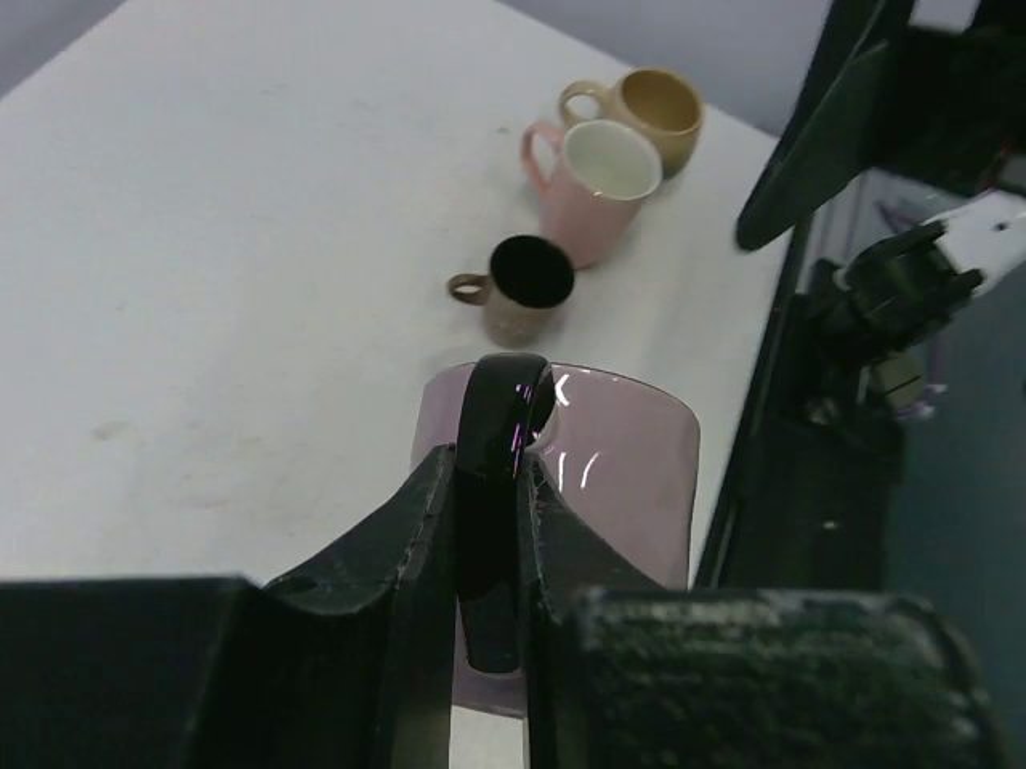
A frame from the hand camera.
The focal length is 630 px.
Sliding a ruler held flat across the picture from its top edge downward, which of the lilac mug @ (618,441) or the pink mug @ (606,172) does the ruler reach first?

the pink mug

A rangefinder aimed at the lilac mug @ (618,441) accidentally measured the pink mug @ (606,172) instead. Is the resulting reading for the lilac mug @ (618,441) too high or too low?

too high

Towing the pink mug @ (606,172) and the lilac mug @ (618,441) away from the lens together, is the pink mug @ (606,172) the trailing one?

no

